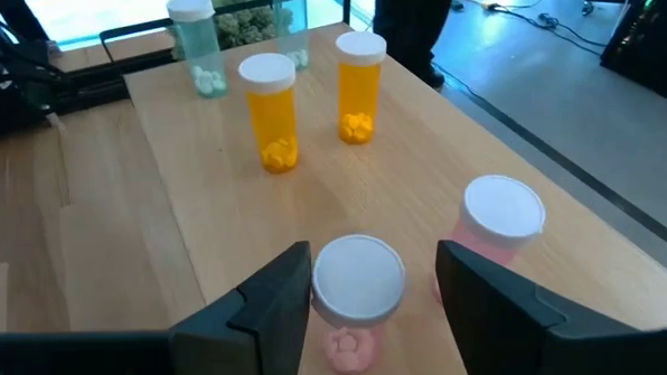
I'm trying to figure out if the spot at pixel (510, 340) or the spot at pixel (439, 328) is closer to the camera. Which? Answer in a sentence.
That's the spot at pixel (510, 340).
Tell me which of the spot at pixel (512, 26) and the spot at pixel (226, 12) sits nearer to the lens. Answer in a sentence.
I'd say the spot at pixel (226, 12).
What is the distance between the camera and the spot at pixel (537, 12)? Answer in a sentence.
It's 2.769 m away.
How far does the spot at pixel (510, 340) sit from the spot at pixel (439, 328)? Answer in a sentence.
I get 0.090 m.
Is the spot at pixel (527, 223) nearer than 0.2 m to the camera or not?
yes
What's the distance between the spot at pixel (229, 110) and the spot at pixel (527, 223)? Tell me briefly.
approx 0.203 m
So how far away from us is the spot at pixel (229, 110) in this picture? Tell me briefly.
Looks like 0.252 m.
